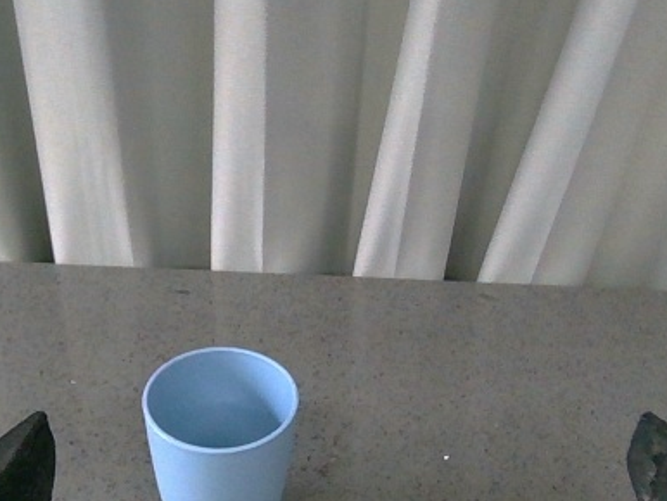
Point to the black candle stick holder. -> not in frame
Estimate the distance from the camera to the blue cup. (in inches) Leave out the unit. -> 11.8
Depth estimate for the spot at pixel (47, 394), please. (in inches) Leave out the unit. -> 18.6
